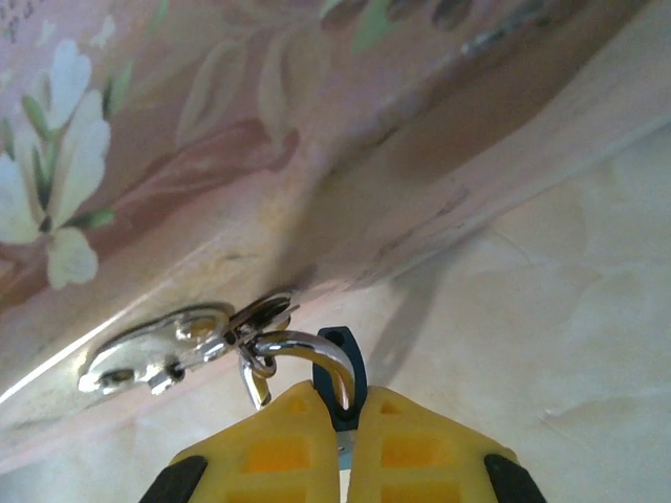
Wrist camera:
Distance of the point at column 170, row 367 from the lens, in inches? Answer in JSON. -> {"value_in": 2.5}
Find out if the padlock @ column 338, row 362 is farther than 2 in from the camera
Answer in JSON. -> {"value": true}
What's the camera's distance to the point at column 197, row 44, in inches? Answer in JSON. -> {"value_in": 1.6}
Give me the range from the camera to the point at column 510, row 237. Measure in inches. Answer in JSON. -> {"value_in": 4.3}
What's the distance to the point at column 513, row 444 from the camera position, in inches? Answer in JSON. -> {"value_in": 4.1}
Estimate depth: the point at column 536, row 319. Measure in inches. Answer in JSON. -> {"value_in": 4.1}
what is distance of the point at column 626, row 331 to the camera
Measure in inches. Answer in JSON. -> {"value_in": 3.8}
What's the distance from my viewpoint to the point at column 171, row 241, in inches? Answer in JSON. -> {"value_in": 1.6}
